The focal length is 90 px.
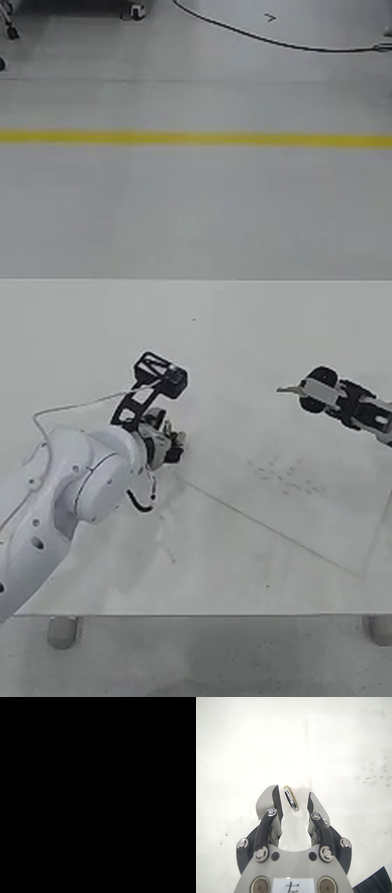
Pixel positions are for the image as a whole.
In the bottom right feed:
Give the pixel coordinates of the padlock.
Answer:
[291,798]

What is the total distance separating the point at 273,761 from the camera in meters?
0.170

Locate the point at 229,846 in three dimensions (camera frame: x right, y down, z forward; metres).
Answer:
(-0.133, 0.107, 0.178)

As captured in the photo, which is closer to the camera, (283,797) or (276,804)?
(276,804)

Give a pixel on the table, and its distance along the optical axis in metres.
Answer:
(236,743), 0.170 metres

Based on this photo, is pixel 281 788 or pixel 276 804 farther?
pixel 281 788

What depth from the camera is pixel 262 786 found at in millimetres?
173

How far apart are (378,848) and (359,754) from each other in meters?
0.206

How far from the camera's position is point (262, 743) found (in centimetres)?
16.9

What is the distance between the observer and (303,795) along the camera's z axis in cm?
17.2

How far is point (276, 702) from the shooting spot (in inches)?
6.54

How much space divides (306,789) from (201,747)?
0.765 feet

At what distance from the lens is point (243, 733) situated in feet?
0.555

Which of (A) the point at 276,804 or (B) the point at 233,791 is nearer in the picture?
(A) the point at 276,804

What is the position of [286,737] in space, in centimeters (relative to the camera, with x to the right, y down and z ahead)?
(-1.4, -11.0, 16.8)

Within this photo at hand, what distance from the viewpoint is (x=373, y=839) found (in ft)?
0.573

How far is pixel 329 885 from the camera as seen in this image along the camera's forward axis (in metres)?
0.046

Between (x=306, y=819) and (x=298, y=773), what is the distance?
0.299ft

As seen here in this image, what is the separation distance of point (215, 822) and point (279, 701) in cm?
27.7
